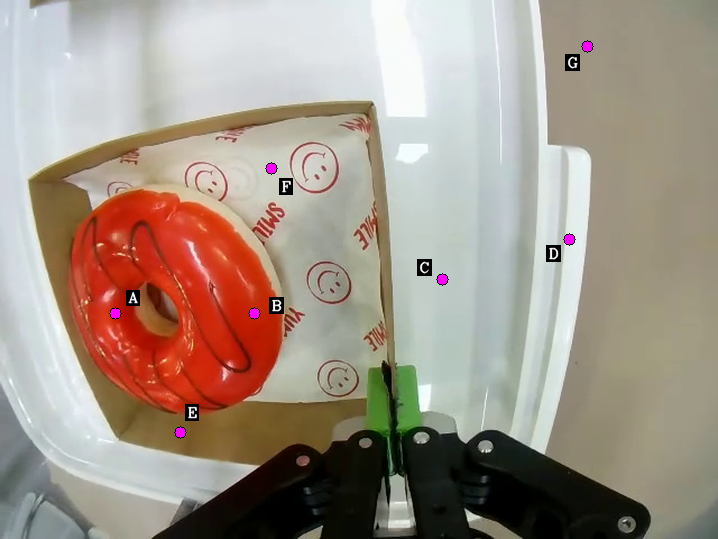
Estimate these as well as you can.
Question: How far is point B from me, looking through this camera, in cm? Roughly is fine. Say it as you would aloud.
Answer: fourteen centimetres

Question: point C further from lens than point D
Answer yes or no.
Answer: yes

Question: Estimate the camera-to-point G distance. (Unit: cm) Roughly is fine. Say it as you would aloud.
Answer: thirteen centimetres

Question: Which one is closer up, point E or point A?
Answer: point A

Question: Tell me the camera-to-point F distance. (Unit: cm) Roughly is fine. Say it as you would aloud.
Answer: fourteen centimetres

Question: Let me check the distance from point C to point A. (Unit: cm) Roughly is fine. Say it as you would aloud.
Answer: thirteen centimetres

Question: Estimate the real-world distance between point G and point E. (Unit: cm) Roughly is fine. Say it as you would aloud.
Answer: twenty-five centimetres

